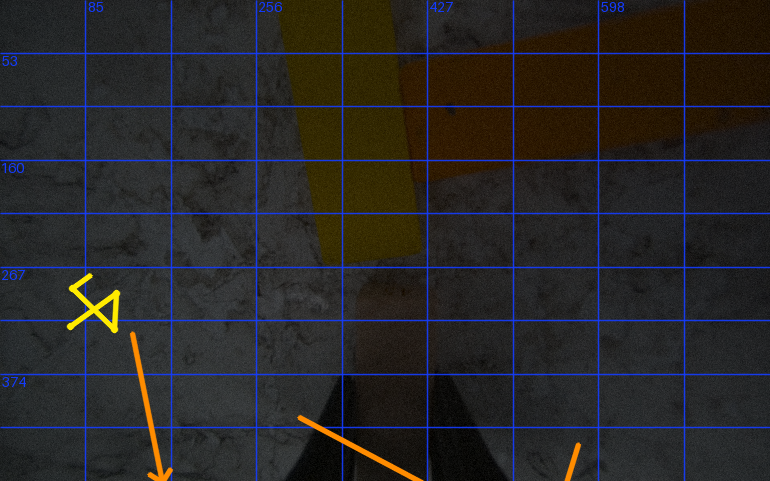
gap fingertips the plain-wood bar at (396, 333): 3 cm
